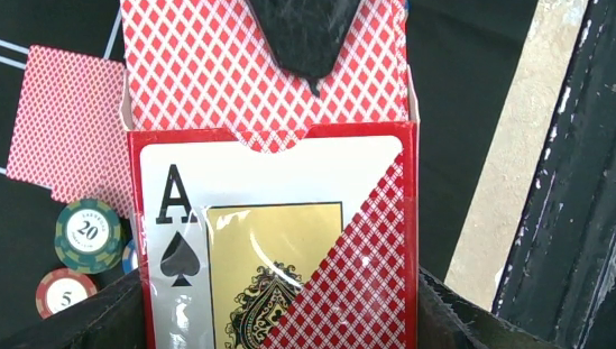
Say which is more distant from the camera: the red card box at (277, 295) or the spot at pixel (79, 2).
spot at pixel (79, 2)
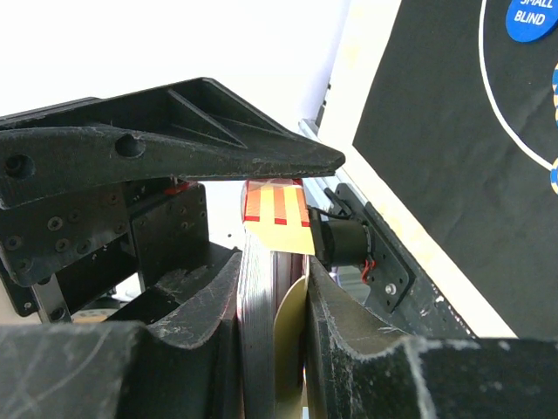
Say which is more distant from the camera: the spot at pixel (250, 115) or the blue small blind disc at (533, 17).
blue small blind disc at (533, 17)
